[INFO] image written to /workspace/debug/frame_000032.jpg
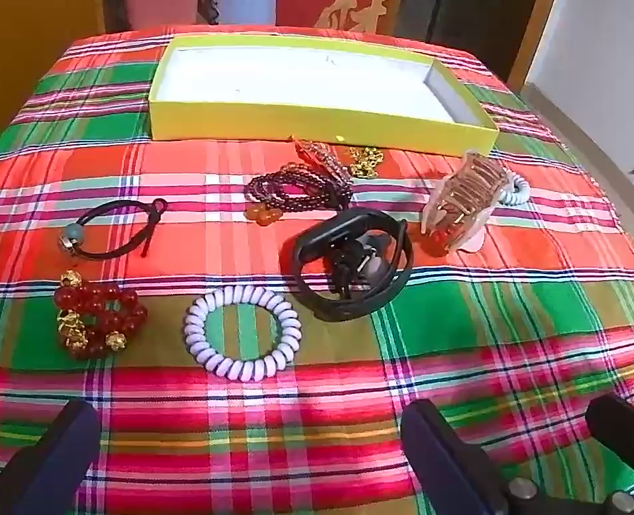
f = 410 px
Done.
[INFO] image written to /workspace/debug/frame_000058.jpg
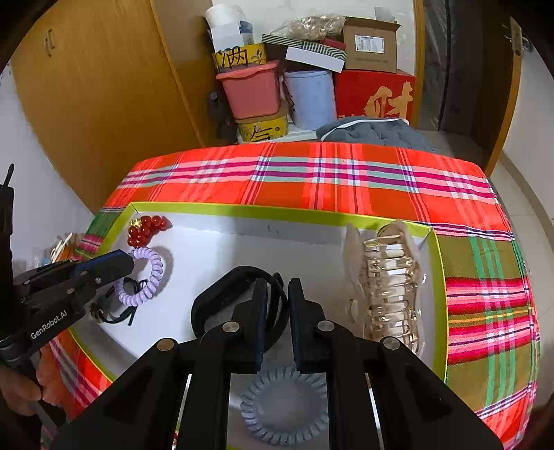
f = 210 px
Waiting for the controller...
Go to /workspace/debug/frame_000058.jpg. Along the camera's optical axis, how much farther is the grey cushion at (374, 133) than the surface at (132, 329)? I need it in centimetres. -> 47.7 centimeters
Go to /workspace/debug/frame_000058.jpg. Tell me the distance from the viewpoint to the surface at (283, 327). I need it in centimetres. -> 12.1 centimeters
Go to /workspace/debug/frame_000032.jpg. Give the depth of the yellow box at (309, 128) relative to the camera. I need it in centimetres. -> 29.1 centimeters
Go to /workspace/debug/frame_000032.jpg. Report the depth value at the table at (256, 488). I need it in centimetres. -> 14.2 centimeters
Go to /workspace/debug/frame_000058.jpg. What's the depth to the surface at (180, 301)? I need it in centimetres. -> 14.8 centimeters
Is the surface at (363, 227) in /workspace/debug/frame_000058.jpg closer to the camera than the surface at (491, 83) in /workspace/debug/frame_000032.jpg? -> Yep
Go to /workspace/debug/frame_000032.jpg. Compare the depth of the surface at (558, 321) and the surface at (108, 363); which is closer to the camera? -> The surface at (108, 363)
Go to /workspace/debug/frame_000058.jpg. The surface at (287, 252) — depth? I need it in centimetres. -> 16.0 centimeters
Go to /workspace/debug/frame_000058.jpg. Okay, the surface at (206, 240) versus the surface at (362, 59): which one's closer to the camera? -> The surface at (206, 240)
